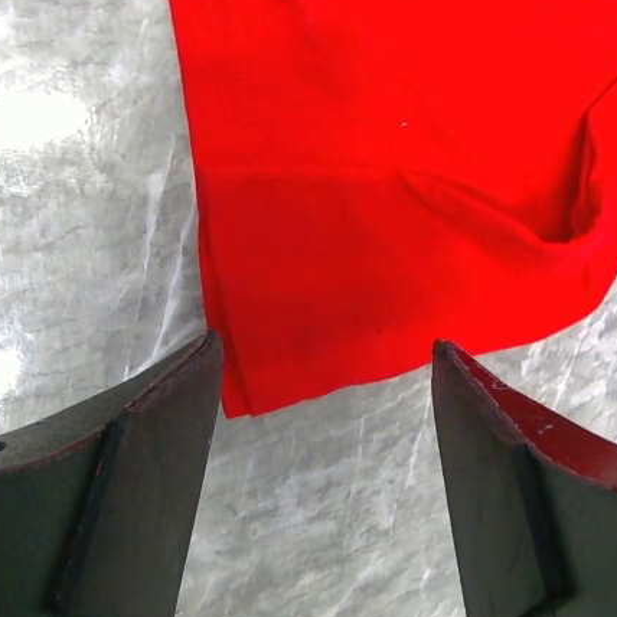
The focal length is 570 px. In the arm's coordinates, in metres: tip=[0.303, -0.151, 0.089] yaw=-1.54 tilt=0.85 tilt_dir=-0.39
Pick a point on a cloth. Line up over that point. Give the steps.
Cloth: pixel (444, 124)
Where the gripper would land: (251, 305)
Error right in the picture ≈ 0.081 m
Error up in the picture ≈ 0.073 m
Picture right, in the arm's axes = (cos(yaw), sin(yaw)) = (cos(-1.54), sin(-1.54)) = (0.031, -1.000)
Picture up, in the arm's axes = (-sin(yaw), cos(yaw)) = (1.000, 0.031)
Move = error right × picture right + error up × picture up = 0.081 × (0.031, -1.000) + 0.073 × (1.000, 0.031) = (0.076, -0.079) m
New position = tip + move = (0.303, -0.151) + (0.076, -0.079) = (0.379, -0.230) m
Length of the move = √(0.076² + (-0.079)²) = 0.110 m
Already lined up (within 0.02 m)? 0.110 ≥ 0.02, so no
